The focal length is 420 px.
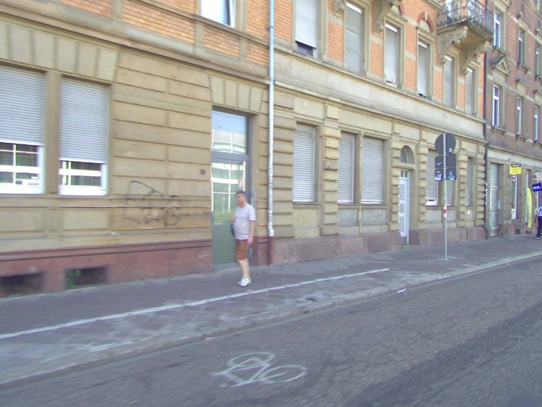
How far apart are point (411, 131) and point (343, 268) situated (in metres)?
6.67

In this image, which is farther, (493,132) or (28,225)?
(493,132)

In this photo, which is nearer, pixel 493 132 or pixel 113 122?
pixel 113 122

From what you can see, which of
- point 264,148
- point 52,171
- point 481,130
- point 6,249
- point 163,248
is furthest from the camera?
point 481,130

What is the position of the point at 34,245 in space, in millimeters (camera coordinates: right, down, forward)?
(-3628, 622, 6148)

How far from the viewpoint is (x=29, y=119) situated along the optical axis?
6.27m

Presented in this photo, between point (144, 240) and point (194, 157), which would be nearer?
point (144, 240)

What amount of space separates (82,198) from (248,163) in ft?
12.9

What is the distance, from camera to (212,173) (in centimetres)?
888

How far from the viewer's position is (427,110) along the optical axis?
15.1 m

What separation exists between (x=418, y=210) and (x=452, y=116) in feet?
13.9

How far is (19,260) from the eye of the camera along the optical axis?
6.00m

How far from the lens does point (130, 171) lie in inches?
287

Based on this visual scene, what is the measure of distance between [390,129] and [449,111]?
14.2 feet

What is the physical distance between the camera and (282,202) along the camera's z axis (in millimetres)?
9988

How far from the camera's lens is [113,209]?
7066 millimetres

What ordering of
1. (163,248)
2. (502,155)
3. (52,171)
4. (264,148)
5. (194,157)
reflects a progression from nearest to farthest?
1. (52,171)
2. (163,248)
3. (194,157)
4. (264,148)
5. (502,155)

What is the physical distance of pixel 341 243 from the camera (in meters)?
11.5

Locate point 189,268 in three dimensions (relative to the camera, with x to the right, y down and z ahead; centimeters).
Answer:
(-161, 122, 809)

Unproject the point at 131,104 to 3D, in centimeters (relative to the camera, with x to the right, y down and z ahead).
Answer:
(-249, -171, 729)

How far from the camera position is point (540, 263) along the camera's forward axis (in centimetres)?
1173

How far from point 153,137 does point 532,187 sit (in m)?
22.9

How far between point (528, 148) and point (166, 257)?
71.3 ft
